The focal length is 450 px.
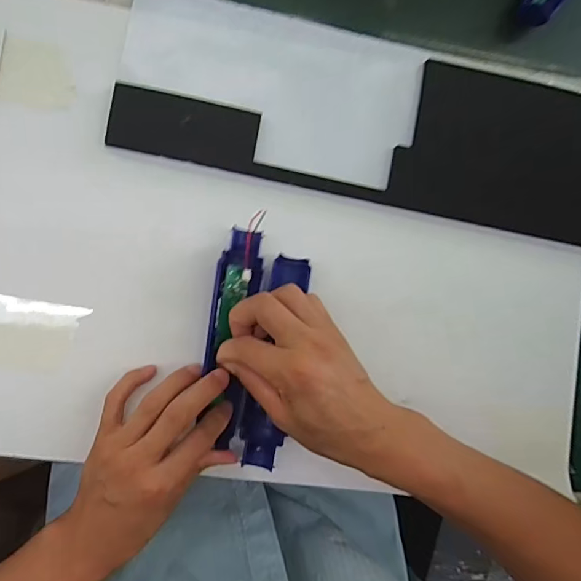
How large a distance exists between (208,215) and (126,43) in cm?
15.5

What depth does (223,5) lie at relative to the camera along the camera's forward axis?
37.9cm

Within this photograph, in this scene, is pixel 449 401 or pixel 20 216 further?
pixel 449 401

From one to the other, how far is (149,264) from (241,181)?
103 millimetres

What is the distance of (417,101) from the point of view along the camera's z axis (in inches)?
16.35

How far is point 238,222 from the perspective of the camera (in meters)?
0.37

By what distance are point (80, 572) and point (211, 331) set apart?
193 millimetres

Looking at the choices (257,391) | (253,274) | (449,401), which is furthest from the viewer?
(449,401)

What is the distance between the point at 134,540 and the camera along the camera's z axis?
0.30 metres

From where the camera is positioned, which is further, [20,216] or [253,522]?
[253,522]

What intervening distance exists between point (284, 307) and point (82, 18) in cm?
28.8

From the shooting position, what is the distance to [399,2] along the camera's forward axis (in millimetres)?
548

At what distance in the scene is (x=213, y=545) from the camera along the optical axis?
391 millimetres

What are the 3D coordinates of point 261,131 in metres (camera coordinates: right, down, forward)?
(-0.027, -0.131, 0.375)

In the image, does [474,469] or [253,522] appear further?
[253,522]

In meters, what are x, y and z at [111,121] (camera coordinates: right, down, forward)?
(-0.145, -0.135, 0.343)

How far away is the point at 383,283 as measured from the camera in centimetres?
41.5

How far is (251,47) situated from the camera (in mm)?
379

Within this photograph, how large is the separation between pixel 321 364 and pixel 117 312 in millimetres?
170

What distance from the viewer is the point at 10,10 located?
1.091 feet

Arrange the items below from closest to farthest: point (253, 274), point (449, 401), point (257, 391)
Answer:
point (257, 391) < point (253, 274) < point (449, 401)

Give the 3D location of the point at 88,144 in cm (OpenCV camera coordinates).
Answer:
(-16.4, -11.7, 34.1)

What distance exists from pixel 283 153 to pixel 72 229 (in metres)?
0.18
